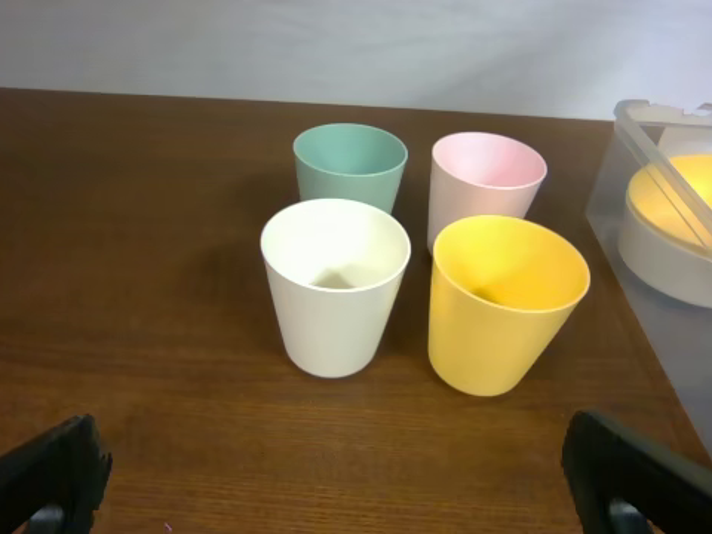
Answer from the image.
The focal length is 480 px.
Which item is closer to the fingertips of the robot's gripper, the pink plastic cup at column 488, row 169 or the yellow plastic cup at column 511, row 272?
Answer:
The yellow plastic cup.
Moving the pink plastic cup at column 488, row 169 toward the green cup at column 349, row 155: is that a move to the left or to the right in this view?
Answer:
Left.
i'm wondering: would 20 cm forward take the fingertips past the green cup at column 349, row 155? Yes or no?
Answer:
No.
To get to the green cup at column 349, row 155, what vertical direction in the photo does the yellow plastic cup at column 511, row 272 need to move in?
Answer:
Up.
